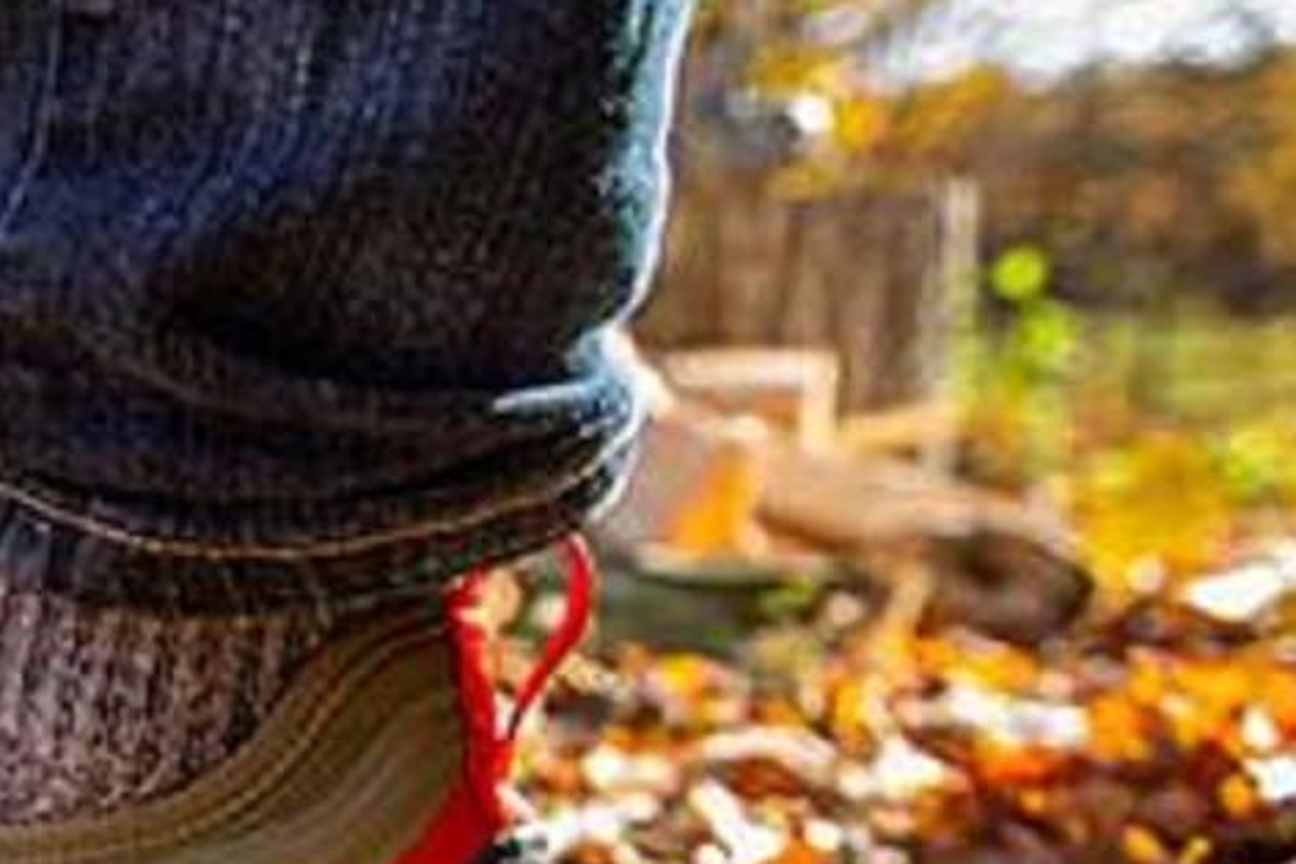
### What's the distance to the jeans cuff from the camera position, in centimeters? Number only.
77.7

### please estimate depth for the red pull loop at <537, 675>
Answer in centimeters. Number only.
83.1

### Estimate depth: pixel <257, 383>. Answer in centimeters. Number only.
74.4

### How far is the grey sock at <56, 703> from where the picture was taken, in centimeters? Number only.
83.5

